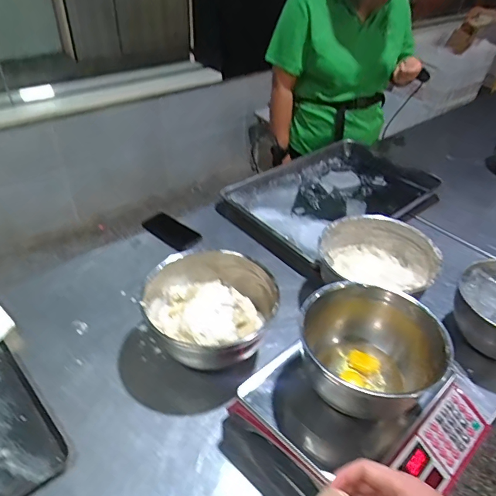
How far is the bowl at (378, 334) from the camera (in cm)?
65.4
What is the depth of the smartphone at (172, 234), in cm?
110.8
